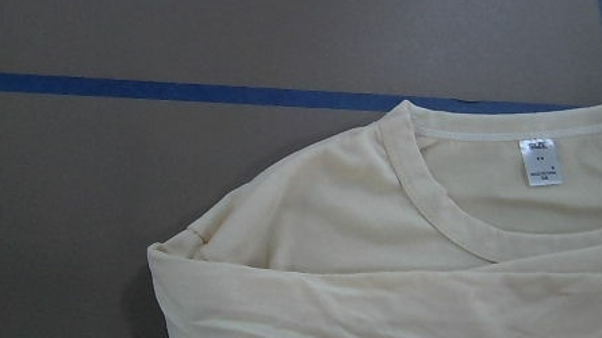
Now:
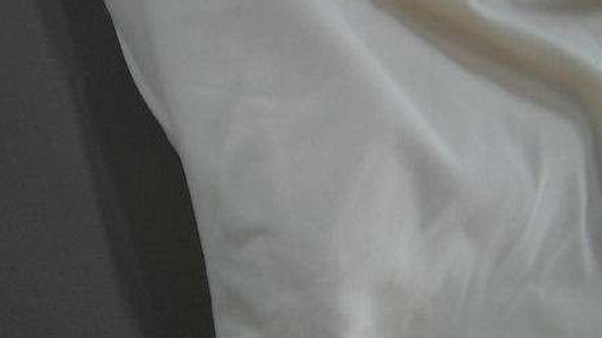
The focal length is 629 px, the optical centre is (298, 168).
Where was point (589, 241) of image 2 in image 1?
out of view
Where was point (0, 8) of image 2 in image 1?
[118, 331]
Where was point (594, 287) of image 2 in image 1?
out of view
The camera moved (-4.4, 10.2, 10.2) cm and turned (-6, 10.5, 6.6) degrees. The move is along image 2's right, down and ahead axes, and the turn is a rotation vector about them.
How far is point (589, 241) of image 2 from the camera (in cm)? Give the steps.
Match in image 1: out of view, so can't triangulate
Depth by eye ≈ 20.6 cm
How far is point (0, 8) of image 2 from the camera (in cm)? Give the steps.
Match in image 1: (118, 331)
Lens distortion: small
Corrected for the turn = (118, 331) rotated by (6, -10.5, -6.6) degrees = (9, 298)
Parallax in y = 298 - 8 = 290 px
Pixels from centre = 298 - 168 = 130 px
Depth = (focal length × move down - pixels from centre × move ahead) / parallax = (629 × 10.2 - 130 × 10.2) / 290 = (6415.8 - 1326) / 290 = 5089.8 / 290 = 17.6 cm
